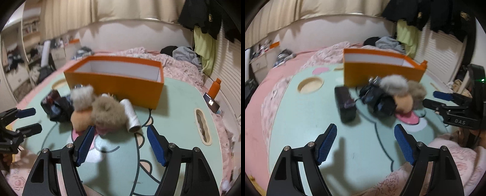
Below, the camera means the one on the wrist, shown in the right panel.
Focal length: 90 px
Along the viewing direction, how far away is the spot at pixel (376, 131)? Answer: 6.1 inches.
camera to the black rectangular case at (345, 104) distance pls Answer: 5.3 inches.
Quick check: how far is the spot at pixel (376, 131) from the black rectangular case at (345, 104)? Answer: 2.8 inches.
dist the spot at pixel (356, 153) to the spot at pixel (347, 27)? Answer: 58.5 inches.
Depth reading at the spot at pixel (356, 153)? Answer: 4.8 inches.
Guess how far the spot at pixel (347, 27) is from the lens. Answer: 40.4 inches.
